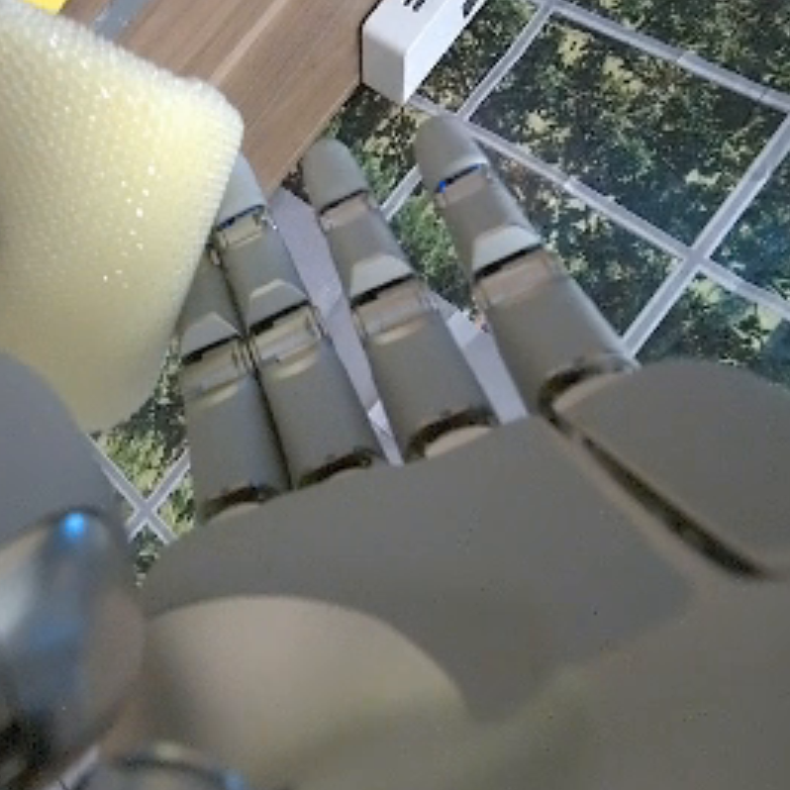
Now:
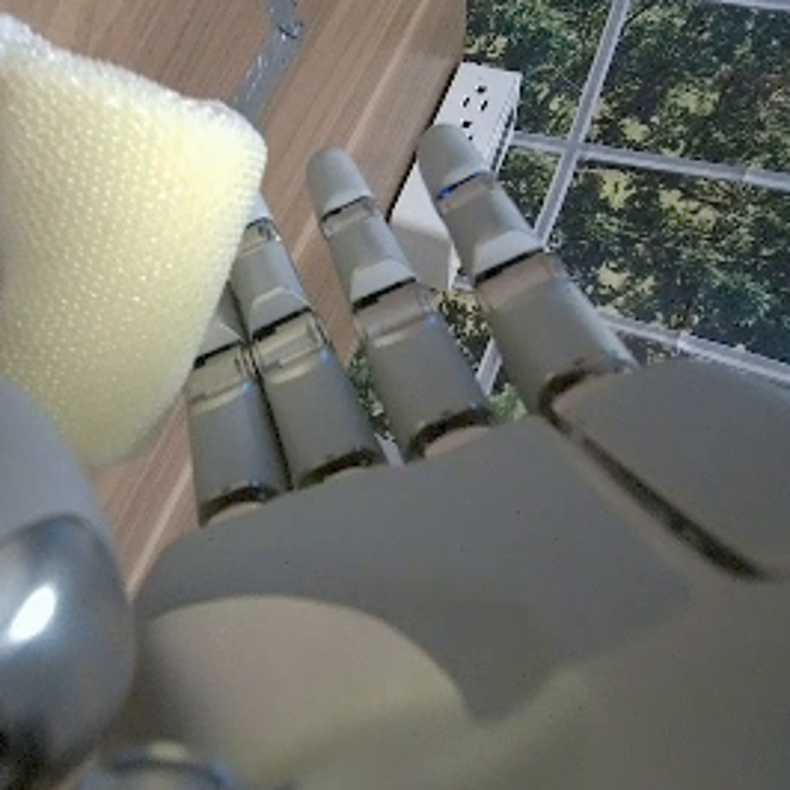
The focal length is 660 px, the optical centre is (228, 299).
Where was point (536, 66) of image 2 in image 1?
out of view
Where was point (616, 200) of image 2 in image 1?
[569, 57]
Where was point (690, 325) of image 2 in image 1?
[580, 172]
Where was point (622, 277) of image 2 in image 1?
[546, 124]
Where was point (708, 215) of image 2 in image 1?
[636, 86]
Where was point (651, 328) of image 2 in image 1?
[550, 169]
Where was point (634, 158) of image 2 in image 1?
[598, 23]
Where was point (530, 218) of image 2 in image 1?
[493, 57]
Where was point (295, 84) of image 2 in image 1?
out of view
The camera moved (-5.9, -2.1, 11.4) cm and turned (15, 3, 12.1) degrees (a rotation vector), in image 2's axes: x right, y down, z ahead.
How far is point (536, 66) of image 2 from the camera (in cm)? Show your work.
Match in image 1: out of view, so can't triangulate
Depth by eye ≈ 53.2 cm
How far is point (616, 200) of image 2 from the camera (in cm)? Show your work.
Match in image 1: (569, 57)
Lens distortion: small, but non-square pixels can throw off triangulation
Depth by eye ≈ 47.7 cm
